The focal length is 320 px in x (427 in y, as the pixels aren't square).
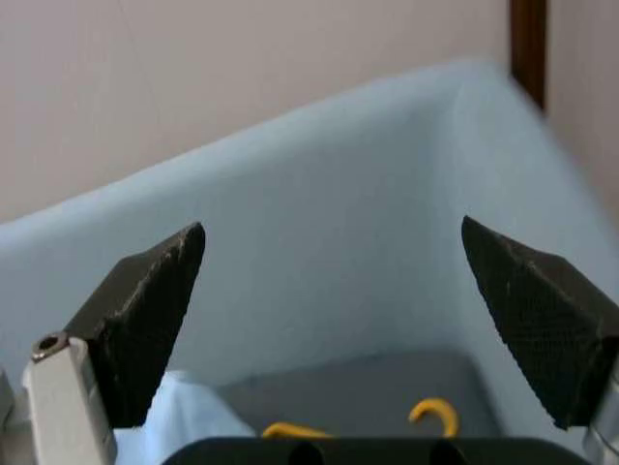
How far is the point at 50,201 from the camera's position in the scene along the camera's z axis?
80.1 cm

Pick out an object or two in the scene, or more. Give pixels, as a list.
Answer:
- clothes (185,426)
